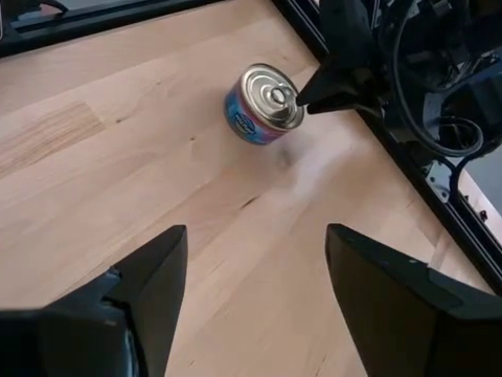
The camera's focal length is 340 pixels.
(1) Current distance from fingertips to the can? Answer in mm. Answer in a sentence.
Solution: The distance from the fingertips to the can is 275 mm.
